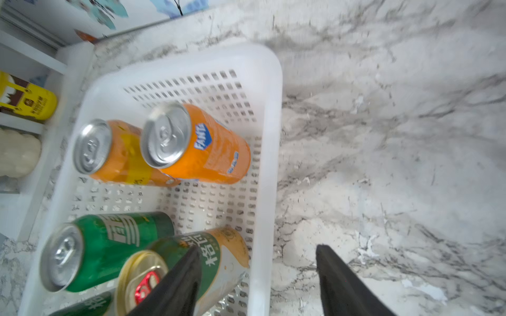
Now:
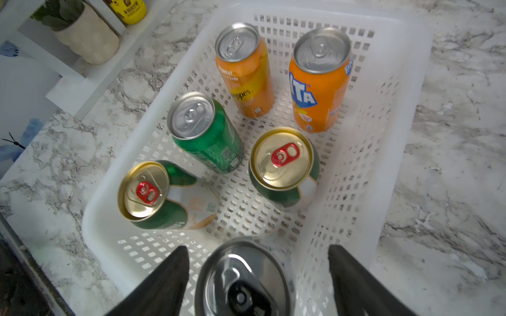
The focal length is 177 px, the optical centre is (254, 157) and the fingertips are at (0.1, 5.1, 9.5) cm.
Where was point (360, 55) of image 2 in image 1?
[240, 93]
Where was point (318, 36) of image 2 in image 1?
[160, 116]
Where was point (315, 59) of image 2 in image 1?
[163, 149]
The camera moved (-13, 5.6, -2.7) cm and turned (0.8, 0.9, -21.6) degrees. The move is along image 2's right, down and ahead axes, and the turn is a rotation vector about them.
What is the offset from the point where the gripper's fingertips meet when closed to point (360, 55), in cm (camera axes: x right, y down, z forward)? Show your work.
Same point in image 1: (240, 93)
Lens distortion: small
With the camera's turn undone = (240, 93) rotated by (-0.8, -0.9, 21.6) degrees = (261, 95)
Parallax in x = 261 − 360 = -99 px
Pixels from centre = 261 − 254 = 7 px
Depth = (focal length × move right − pixels from centre × move ahead) ÷ parallax = (177 × (-13) − 7 × (-2.7)) ÷ (-99) = (-2301 − (-18.9)) ÷ (-99) = -2282.1 ÷ (-99) = 23.1 cm
Right of the camera ≈ 13.9 cm
Down from the camera ≈ -12.4 cm
From the fingertips = (right, down, depth) − fingertips = (13.9, -12.4, 23.1) − (0.1, 5.1, 9.5) = (13.8, -17.5, 13.6) cm
Would closing now pinch that exact spot? no
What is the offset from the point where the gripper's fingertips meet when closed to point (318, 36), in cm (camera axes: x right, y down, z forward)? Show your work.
Same point in image 1: (160, 116)
Lens distortion: small
With the camera's turn undone = (160, 116) rotated by (-0.8, -0.9, 21.6) degrees = (178, 86)
Parallax in x = 178 − 318 = -140 px
Pixels from centre = 178 − 254 = -76 px
Depth = (focal length × move right − pixels from centre × move ahead) ÷ parallax = (177 × (-13) − (-76) × (-2.7)) ÷ (-140) = (-2301 − 205.2) ÷ (-140) = -2506.2 ÷ (-140) = 17.9 cm
Right of the camera ≈ 6.5 cm
Down from the camera ≈ -11.4 cm
From the fingertips = (right, down, depth) − fingertips = (6.5, -11.4, 17.9) − (0.1, 5.1, 9.5) = (6.4, -16.5, 8.4) cm
Would closing now pinch that exact spot? no
